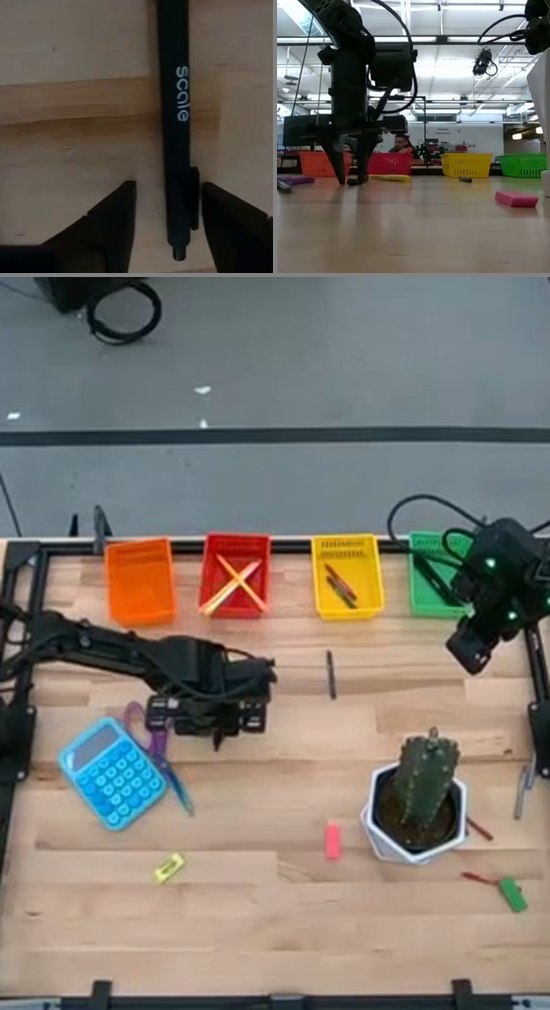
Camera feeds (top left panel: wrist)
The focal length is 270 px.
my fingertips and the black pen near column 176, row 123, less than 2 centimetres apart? no
